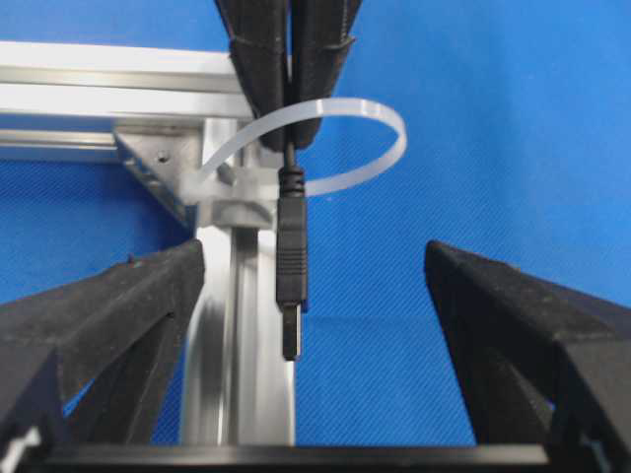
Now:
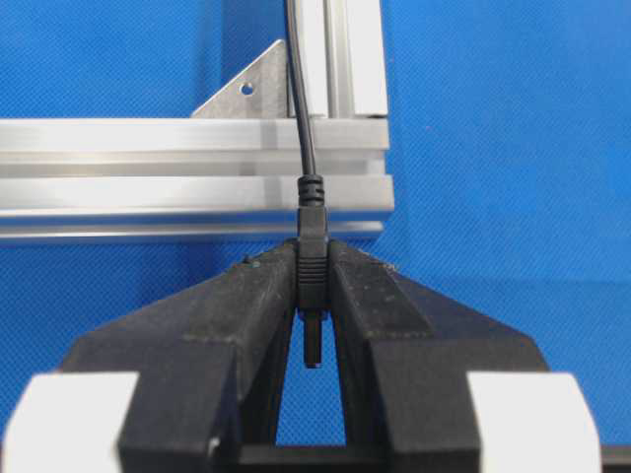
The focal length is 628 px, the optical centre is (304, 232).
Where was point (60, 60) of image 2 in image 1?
out of view
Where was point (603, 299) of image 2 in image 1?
out of view
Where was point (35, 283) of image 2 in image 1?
out of view
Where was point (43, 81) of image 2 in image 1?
out of view
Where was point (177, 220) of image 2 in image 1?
out of view
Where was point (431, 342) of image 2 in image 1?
on the gripper
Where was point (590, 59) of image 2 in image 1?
out of view
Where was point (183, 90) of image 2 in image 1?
out of view
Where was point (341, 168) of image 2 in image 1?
out of view
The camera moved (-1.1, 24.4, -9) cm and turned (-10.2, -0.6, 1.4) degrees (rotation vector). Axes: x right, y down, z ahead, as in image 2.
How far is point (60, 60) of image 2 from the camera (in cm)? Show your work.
In image 1: out of view, so can't triangulate
Depth ≈ 20.5 cm
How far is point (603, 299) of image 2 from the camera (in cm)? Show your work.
In image 1: out of view, so can't triangulate
Depth ≈ 19.5 cm
